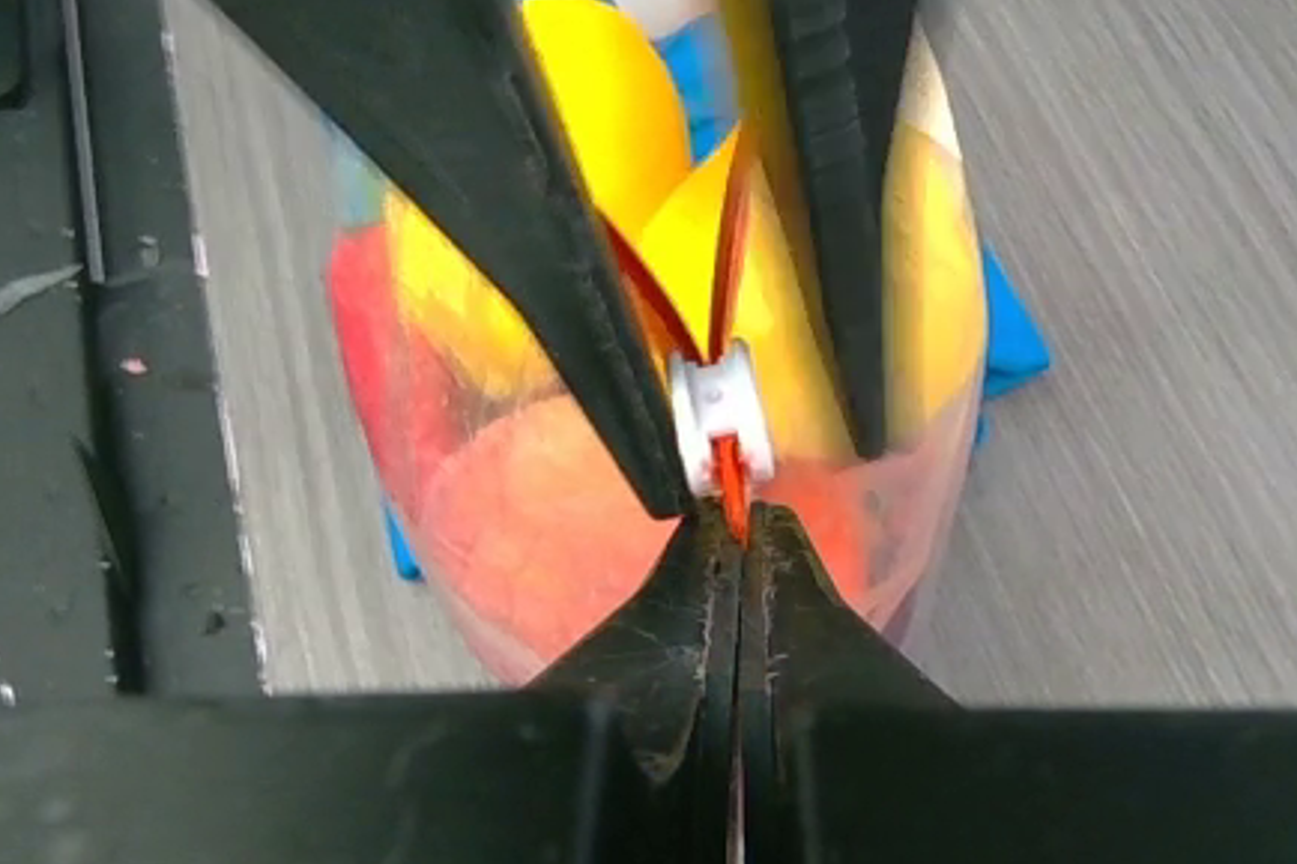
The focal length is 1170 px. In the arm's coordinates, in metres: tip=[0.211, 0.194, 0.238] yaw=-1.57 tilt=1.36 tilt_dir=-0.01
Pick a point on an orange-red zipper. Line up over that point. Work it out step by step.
Orange-red zipper: at (727, 467)
Where the gripper would land: (744, 534)
Error right in the picture ≈ -0.003 m
Error up in the picture ≈ 0.002 m
Picture right, in the arm's axes = (cos(yaw), sin(yaw)) = (cos(-1.57), sin(-1.57)) = (0.001, -1.000)
Picture up, in the arm's axes = (-sin(yaw), cos(yaw)) = (1.000, 0.001)
Move = error right × picture right + error up × picture up = -0.003 × (0.001, -1.000) + 0.002 × (1.000, 0.001) = (0.002, 0.003) m
Target = tip + move = (0.211, 0.194) + (0.002, 0.003) = (0.213, 0.197) m
Distance to move = √(0.002² + 0.003²) = 0.004 m
Already lined up (within 0.02 m)? 0.004 < 0.02, so yes
